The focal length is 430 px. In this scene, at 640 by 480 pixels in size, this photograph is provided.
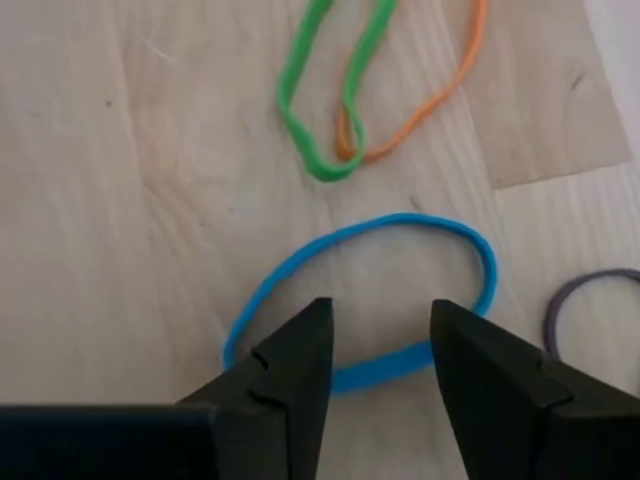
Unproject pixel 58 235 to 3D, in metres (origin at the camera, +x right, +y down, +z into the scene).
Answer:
(-0.057, -0.001, 0.096)

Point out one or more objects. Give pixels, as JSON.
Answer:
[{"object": "blue band", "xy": [363, 306]}]

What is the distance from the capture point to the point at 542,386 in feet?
0.201

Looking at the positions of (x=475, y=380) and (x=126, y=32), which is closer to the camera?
(x=475, y=380)

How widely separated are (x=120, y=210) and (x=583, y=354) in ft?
0.390

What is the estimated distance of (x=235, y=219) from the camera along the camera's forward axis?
0.101m

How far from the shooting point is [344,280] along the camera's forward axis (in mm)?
102

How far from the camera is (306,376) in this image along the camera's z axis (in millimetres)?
69

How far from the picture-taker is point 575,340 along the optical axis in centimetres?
10.8

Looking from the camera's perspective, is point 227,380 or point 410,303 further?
point 410,303

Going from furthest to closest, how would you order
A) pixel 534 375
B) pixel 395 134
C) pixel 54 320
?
1. pixel 395 134
2. pixel 54 320
3. pixel 534 375

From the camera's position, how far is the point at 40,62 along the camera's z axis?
100 mm

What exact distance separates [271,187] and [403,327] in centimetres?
4.6

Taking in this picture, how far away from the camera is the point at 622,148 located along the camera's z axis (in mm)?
117

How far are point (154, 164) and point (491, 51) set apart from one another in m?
0.093

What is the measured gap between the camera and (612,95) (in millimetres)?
119

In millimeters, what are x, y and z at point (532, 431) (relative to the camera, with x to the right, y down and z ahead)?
(30, 27, 59)

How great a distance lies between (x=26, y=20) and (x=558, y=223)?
5.46 inches
